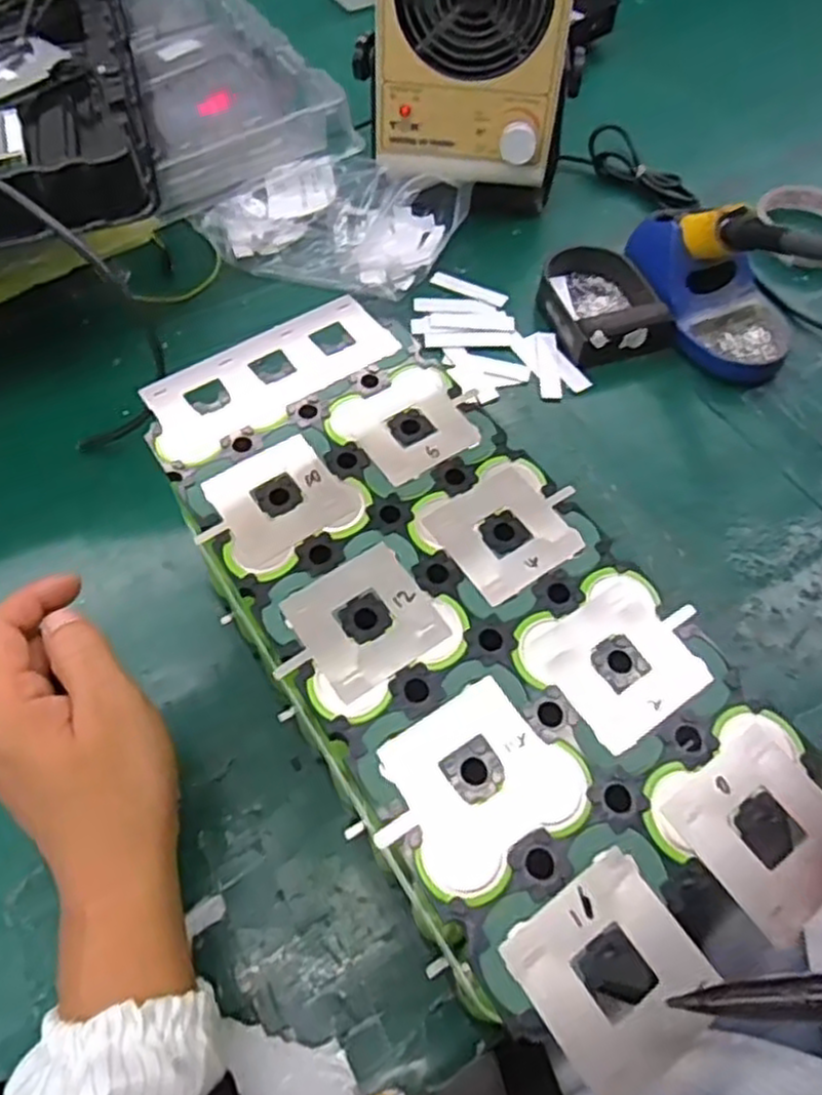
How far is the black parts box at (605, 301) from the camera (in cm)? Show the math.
Edges: (570, 247), (634, 358)
Actual size ≈ 9.9 cm
Size in the image = sqrt((634 - 570)^2 + (358 - 247)^2) = 128 px
Focal length ≈ 760 px
Depth = focal length * actual size / size in the image = 760 * 9.9 / 128 = 58.8 cm
